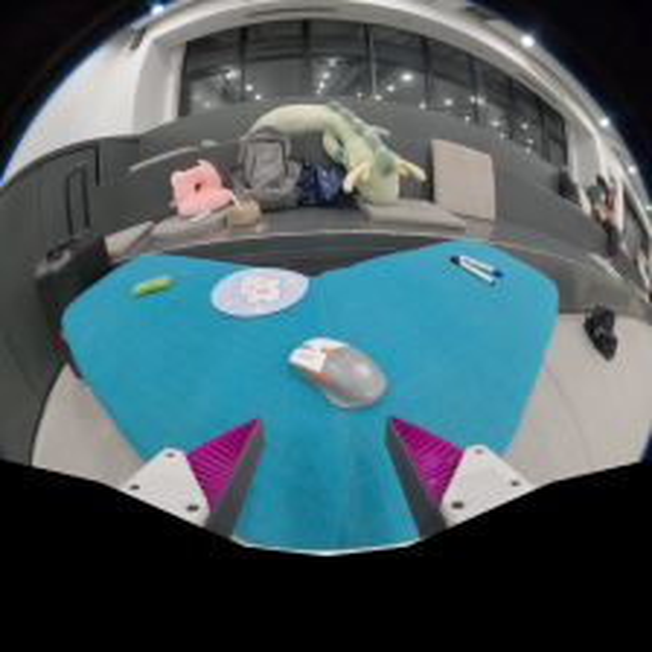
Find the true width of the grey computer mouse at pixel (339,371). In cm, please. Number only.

6.4

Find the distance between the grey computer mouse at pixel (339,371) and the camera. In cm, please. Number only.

28.0

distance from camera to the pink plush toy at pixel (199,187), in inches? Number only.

41.8

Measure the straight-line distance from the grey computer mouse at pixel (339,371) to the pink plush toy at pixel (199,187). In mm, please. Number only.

1285

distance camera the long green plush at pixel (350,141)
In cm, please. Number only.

95.3

